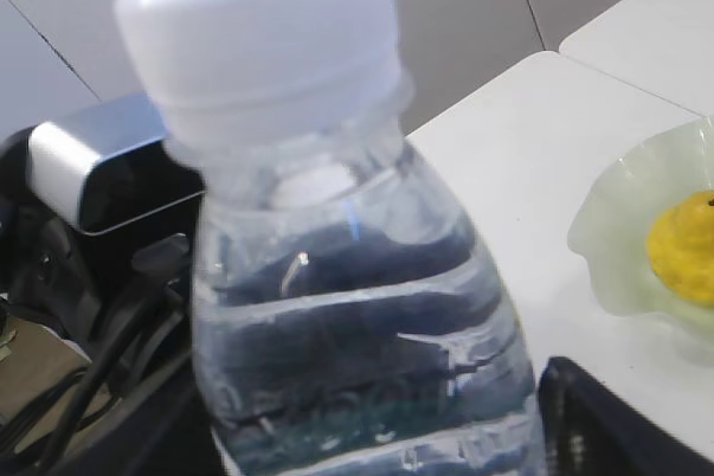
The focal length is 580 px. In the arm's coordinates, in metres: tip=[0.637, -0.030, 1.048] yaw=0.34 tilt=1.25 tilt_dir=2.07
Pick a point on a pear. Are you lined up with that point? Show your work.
Pear: pixel (701, 248)
Where the gripper would land if lowered vertically: below the picture
Offset right in the picture ≈ 0.126 m
Offset up in the picture ≈ 0.193 m
Picture right, in the arm's axes = (cos(yaw), sin(yaw)) = (cos(0.34), sin(0.34)) = (0.943, 0.333)
Picture up, in the arm's axes = (-sin(yaw), cos(yaw)) = (-0.333, 0.943)
Move = offset right · picture right + offset up · picture up = 0.126 · (0.943, 0.333) + 0.193 · (-0.333, 0.943) = (0.055, 0.224) m
Target = tip + move = (0.637, -0.030) + (0.055, 0.224) = (0.692, 0.194) m
Length of the move = √(0.055² + 0.224²) = 0.231 m
Lined up (within 0.02 m)? 0.231 ≥ 0.02, so no
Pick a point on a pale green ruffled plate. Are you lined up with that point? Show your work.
Pale green ruffled plate: pixel (616, 231)
Where the gripper would land if lowered vertically: below the picture
Offset right in the picture ≈ 0.088 m
Offset up in the picture ≈ 0.261 m
Picture right, in the arm's axes = (cos(yaw), sin(yaw)) = (cos(0.34), sin(0.34)) = (0.943, 0.333)
Picture up, in the arm's axes = (-sin(yaw), cos(yaw)) = (-0.333, 0.943)
Move = offset right · picture right + offset up · picture up = 0.088 · (0.943, 0.333) + 0.261 · (-0.333, 0.943) = (-0.004, 0.275) m
Target = tip + move = (0.637, -0.030) + (-0.004, 0.275) = (0.633, 0.245) m
Length of the move = √((-0.004)² + 0.275²) = 0.275 m
Lined up (within 0.02 m)? 0.275 ≥ 0.02, so no
